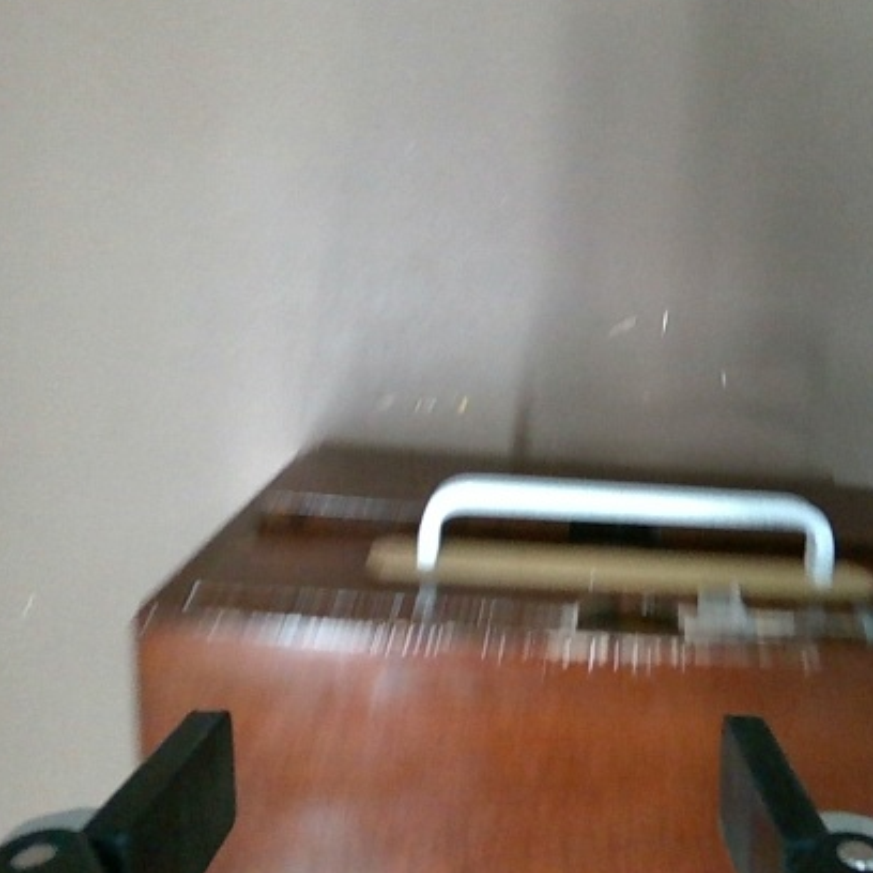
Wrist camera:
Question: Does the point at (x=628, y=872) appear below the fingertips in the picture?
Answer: Yes

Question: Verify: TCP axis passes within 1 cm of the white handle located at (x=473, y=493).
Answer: No

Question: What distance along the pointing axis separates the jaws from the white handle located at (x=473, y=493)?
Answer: 16.1 cm

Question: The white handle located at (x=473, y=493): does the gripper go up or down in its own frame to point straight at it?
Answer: Up

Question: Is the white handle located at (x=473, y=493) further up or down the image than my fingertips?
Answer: Up

